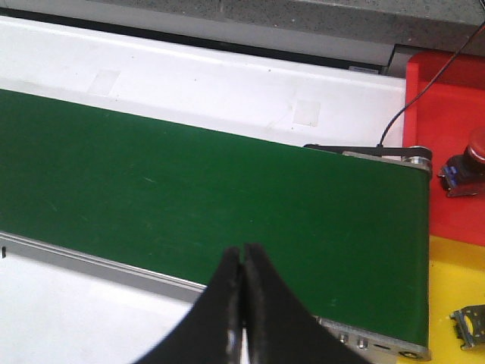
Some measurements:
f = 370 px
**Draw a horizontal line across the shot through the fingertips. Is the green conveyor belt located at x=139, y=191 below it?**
no

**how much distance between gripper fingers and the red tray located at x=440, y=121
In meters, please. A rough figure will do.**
about 0.42 m

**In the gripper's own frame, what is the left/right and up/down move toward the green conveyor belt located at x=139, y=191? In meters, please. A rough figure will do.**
0.09 m to the left and 0.06 m down

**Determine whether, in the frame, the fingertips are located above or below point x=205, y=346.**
above

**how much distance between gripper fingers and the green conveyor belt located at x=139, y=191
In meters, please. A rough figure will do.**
about 0.24 m

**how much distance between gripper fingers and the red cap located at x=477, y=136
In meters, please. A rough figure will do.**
about 0.32 m

